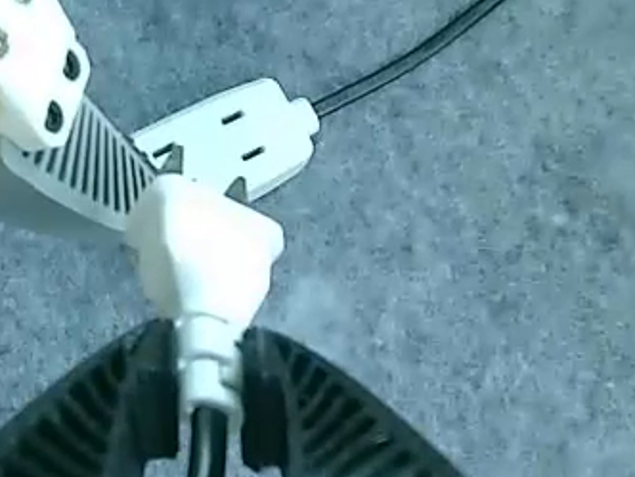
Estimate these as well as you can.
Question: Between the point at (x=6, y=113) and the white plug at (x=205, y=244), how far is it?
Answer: About 3.5 centimetres apart.

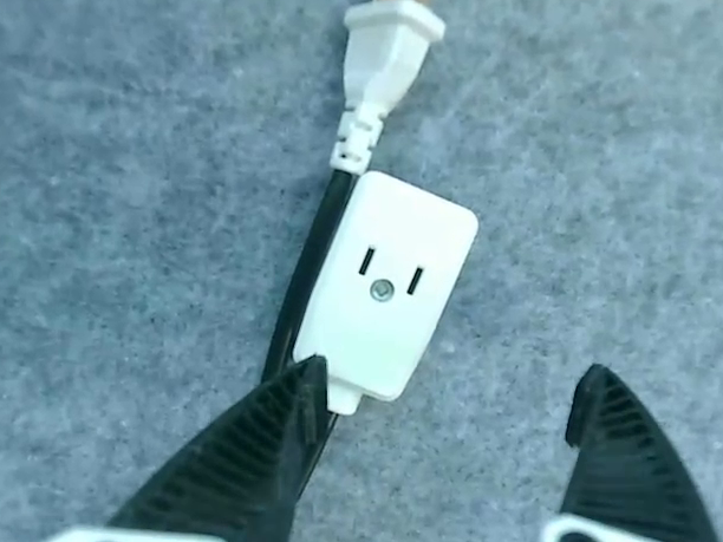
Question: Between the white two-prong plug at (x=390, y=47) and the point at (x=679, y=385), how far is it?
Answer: About 11.6 centimetres apart.

